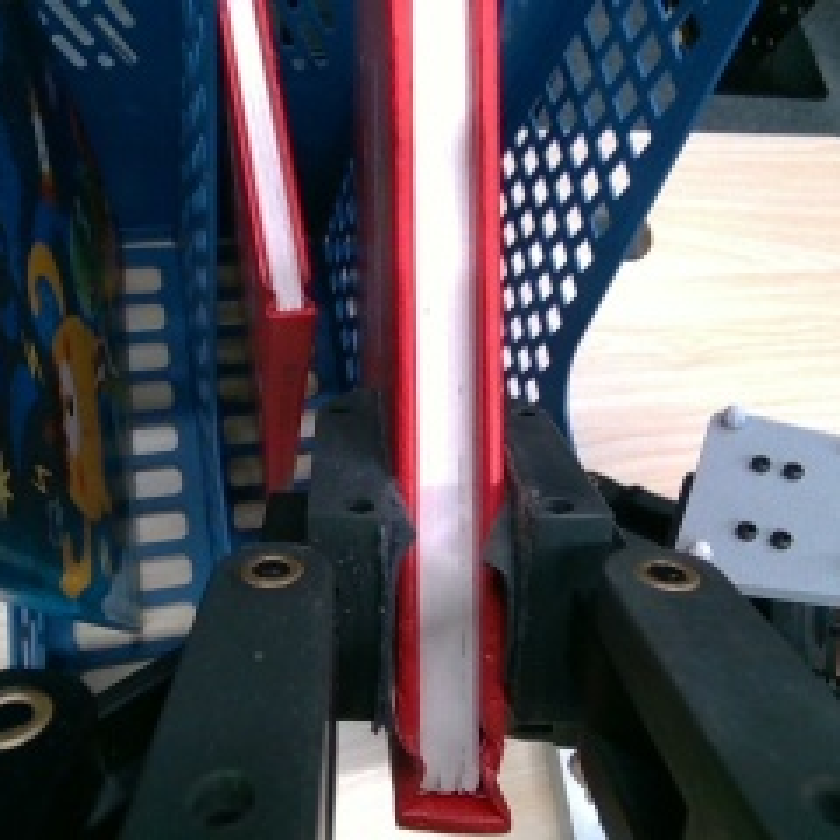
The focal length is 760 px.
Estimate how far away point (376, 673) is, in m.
0.08
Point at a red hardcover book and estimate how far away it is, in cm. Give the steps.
Location: (432, 341)
Edges: (389, 417), (501, 415)
Size in pixels = √((501 − 389)² + (417 − 415)²) = 112 px
Real size ≈ 1.3 cm
Distance from the camera = focal length × real size / size in pixels = 760 × 1.3 / 112 = 8.8 cm
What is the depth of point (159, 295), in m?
0.43
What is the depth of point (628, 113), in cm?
29.6
